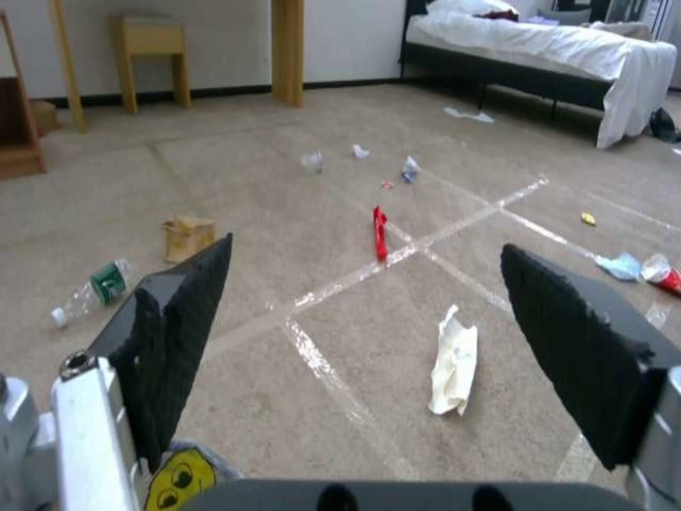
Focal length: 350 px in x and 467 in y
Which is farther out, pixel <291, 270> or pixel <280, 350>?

Pixel <291, 270>

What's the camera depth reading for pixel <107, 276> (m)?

0.832 m

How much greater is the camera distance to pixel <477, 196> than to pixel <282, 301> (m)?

0.653 m

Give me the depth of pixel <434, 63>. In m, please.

3.380 m

